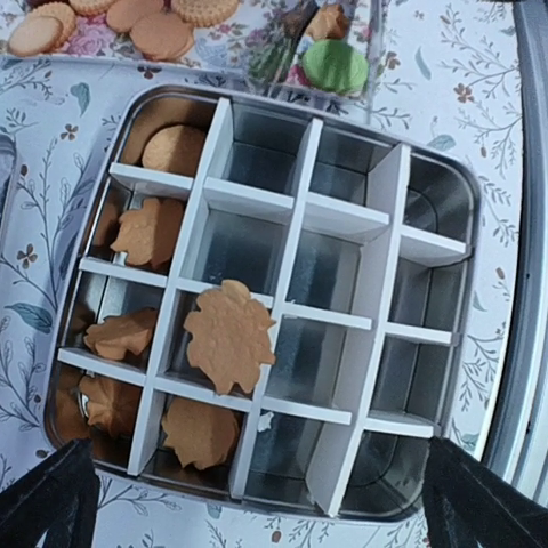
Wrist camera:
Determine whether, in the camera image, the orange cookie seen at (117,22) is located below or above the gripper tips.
above
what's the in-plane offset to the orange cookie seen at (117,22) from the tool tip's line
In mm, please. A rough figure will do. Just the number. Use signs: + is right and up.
-101, 147
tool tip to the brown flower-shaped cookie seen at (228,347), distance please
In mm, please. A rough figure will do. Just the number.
64
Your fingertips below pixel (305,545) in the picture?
no
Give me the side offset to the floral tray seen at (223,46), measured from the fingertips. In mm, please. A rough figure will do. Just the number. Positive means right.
-25
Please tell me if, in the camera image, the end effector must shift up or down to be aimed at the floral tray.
up
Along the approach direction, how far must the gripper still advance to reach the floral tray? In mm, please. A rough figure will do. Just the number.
212
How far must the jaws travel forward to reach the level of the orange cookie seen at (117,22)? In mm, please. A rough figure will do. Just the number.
213
